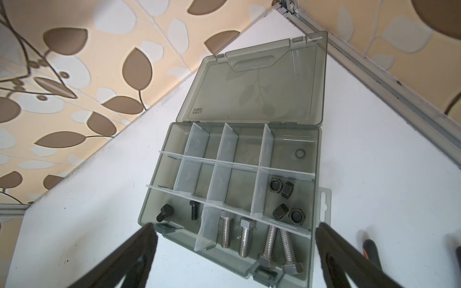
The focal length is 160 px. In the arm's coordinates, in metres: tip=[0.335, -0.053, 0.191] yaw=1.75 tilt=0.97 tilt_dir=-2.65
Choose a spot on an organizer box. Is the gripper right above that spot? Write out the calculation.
Organizer box: at (178, 141)
Where the gripper would land: (275, 226)
Offset right in the image ≈ -0.210 m
Offset up in the image ≈ 0.161 m
Image right, in the arm's axes = (cos(yaw), sin(yaw)) = (cos(1.75), sin(1.75)) = (-0.178, 0.984)
Image up, in the arm's axes = (-sin(yaw), cos(yaw)) = (-0.984, -0.178)
Move = offset right × image right + offset up × image up = -0.210 × (-0.178, 0.984) + 0.161 × (-0.984, -0.178) = (-0.121, -0.235) m
Goal = tip + move = (0.335, -0.053) + (-0.121, -0.235) = (0.214, -0.288) m
Distance to move = √((-0.121)² + (-0.235)²) = 0.264 m
Lined up (within 0.02 m)? 0.264 ≥ 0.02, so no
